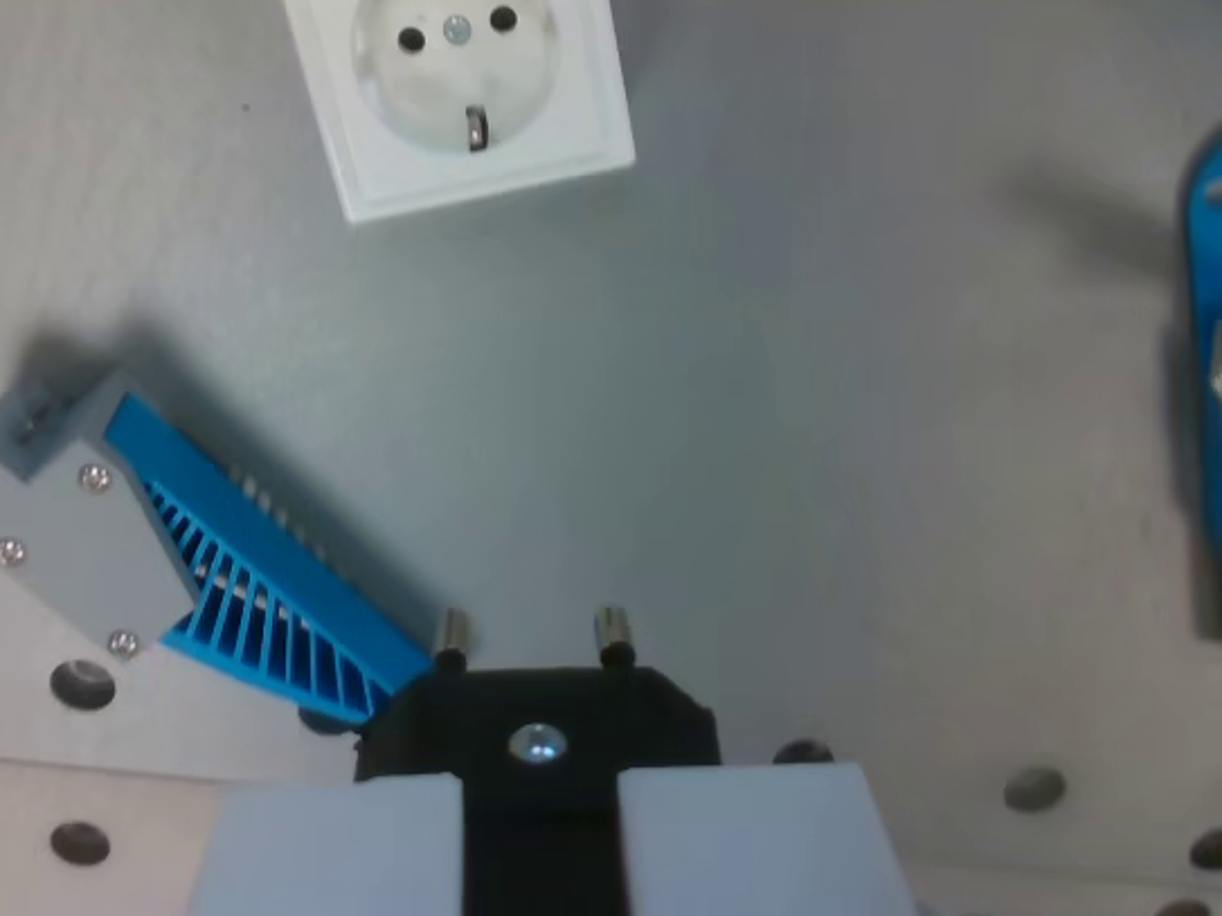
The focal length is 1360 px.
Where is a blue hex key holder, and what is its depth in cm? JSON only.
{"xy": [154, 545], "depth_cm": 31.9}
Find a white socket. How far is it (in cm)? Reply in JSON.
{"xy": [448, 12], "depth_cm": 26.6}
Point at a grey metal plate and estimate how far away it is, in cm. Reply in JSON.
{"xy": [809, 388], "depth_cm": 34.7}
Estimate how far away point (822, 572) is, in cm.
37.3
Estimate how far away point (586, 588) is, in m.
0.374
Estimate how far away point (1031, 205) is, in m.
0.327
